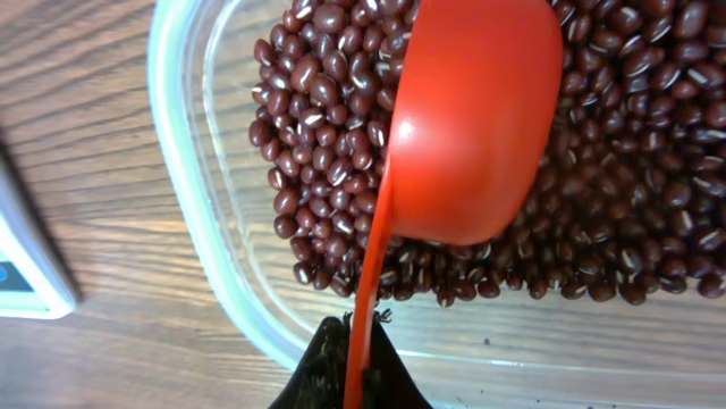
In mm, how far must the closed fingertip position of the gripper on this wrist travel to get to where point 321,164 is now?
49

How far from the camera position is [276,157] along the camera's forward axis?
0.115 metres

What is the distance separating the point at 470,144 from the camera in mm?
79

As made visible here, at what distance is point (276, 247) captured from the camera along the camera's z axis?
18.2cm

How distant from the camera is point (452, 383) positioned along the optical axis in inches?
7.29

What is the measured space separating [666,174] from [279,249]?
0.152 m

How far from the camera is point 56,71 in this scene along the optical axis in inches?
6.97

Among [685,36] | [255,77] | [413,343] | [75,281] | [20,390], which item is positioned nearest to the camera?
[685,36]

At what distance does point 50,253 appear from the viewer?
224mm

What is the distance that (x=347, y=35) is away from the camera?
0.097 meters

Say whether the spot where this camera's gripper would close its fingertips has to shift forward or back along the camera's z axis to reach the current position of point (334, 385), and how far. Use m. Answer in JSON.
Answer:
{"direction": "back", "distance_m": 0.034}

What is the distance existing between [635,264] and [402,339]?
4.41 inches

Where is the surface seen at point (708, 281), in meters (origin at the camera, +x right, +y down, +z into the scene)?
(0.091, 0.020, 0.095)

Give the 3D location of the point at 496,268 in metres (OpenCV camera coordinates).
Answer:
(0.041, 0.020, 0.111)

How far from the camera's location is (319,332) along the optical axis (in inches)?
3.22

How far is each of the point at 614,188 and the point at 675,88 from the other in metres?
0.029

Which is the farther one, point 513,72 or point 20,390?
point 20,390

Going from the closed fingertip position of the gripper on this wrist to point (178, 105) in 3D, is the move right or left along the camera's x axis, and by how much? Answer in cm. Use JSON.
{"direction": "left", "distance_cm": 4.0}

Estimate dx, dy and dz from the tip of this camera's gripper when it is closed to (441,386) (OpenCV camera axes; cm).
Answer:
(4.2, 5.9, 9.3)

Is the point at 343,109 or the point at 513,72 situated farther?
the point at 343,109

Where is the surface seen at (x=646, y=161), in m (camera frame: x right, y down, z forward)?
(0.078, -0.011, 0.100)

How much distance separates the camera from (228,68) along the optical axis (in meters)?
0.153

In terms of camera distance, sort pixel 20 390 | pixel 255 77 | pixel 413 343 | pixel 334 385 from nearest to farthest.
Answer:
pixel 334 385 < pixel 255 77 < pixel 413 343 < pixel 20 390

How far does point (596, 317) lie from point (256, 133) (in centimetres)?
15.2

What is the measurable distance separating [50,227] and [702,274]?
1.009 feet

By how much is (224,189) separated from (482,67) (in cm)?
13.7

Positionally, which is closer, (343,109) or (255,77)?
(343,109)
